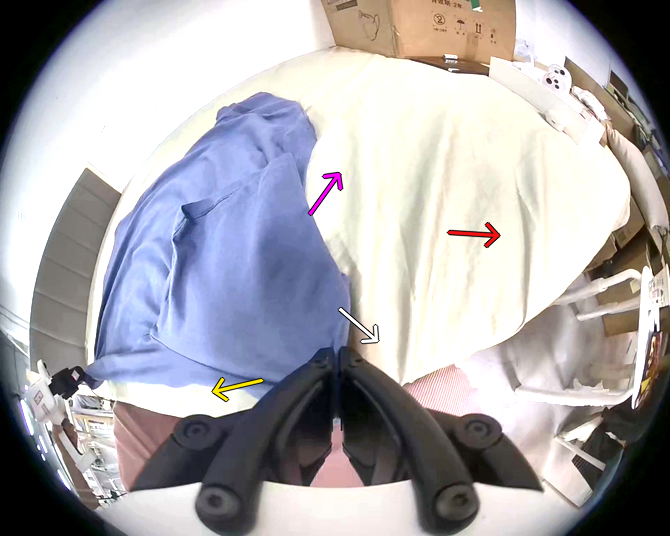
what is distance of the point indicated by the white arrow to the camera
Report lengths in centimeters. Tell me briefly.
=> It's about 12.3 centimetres away.
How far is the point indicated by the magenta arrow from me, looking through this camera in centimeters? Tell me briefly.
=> Close to 17.8 centimetres.
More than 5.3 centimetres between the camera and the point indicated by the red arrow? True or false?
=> true
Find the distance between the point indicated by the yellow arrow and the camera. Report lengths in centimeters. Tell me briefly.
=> The depth is 13.9 centimetres.
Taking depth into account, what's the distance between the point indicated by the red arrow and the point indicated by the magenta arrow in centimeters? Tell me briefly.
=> I get 15.2 centimetres.
